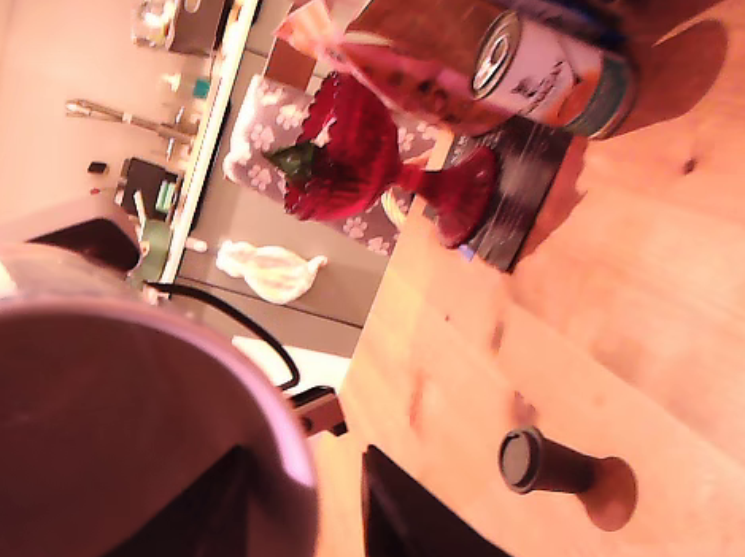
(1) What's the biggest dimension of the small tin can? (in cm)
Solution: ~10 centimetres
